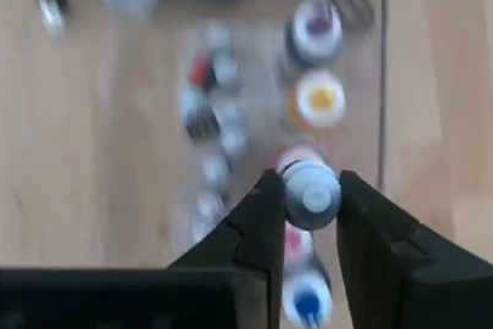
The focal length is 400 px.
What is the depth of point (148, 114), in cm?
31.8
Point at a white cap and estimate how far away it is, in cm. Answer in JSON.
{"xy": [307, 302], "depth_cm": 21.2}
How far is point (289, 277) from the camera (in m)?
0.217
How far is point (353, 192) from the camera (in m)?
0.091
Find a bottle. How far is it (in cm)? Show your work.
Location: (316, 106)
Edge pixels: (315, 71), (315, 130)
Size in the image = 130 - 71 = 59 px
True size ~ 3.4 cm
Depth = focal length * true size / size in the image = 400 * 3.4 / 59 = 23.1 cm
